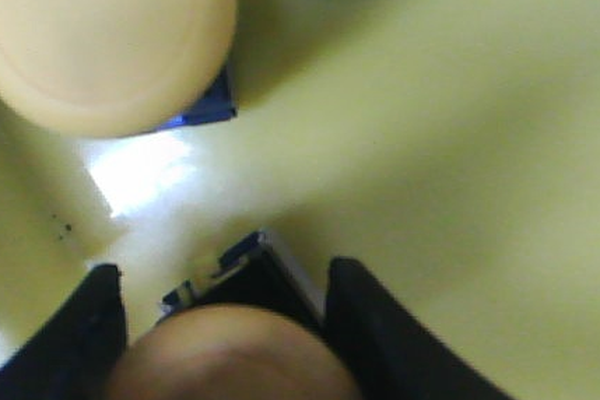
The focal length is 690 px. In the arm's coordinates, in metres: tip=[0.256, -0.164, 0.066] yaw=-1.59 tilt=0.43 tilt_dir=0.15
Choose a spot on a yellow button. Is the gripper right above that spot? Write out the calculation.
Yellow button: at (231, 395)
Spot straight below the gripper: (240, 317)
Gap right in the picture ≈ 0.001 m
Gap up in the picture ≈ -0.002 m
Picture right, in the arm's axes = (cos(yaw), sin(yaw)) = (cos(-1.59), sin(-1.59)) = (-0.019, -1.000)
Picture up, in the arm's axes = (-sin(yaw), cos(yaw)) = (1.000, -0.019)
Move = gap right × picture right + gap up × picture up = 0.001 × (-0.019, -1.000) + (-0.002) × (1.000, -0.019) = (-0.002, -0.001) m
Goal = tip + move = (0.256, -0.164) + (-0.002, -0.001) = (0.254, -0.165) m
Length of the move = √((-0.002)² + (-0.001)²) = 0.002 m
Lined up (within 0.02 m)? 0.002 < 0.02, so yes
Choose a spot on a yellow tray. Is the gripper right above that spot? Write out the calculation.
Yellow tray: at (508, 160)
Spot straight below the gripper: (240, 317)
Gap right in the picture ≈ 0.062 m
Gap up in the picture ≈ 0.025 m
Picture right, in the arm's axes = (cos(yaw), sin(yaw)) = (cos(-1.59), sin(-1.59)) = (-0.019, -1.000)
Picture up, in the arm's axes = (-sin(yaw), cos(yaw)) = (1.000, -0.019)
Move = gap right × picture right + gap up × picture up = 0.062 × (-0.019, -1.000) + 0.025 × (1.000, -0.019) = (0.024, -0.062) m
Goal = tip + move = (0.256, -0.164) + (0.024, -0.062) = (0.280, -0.226) m
Length of the move = √(0.024² + (-0.062)²) = 0.066 m
Lined up (within 0.02 m)? 0.066 ≥ 0.02, so no
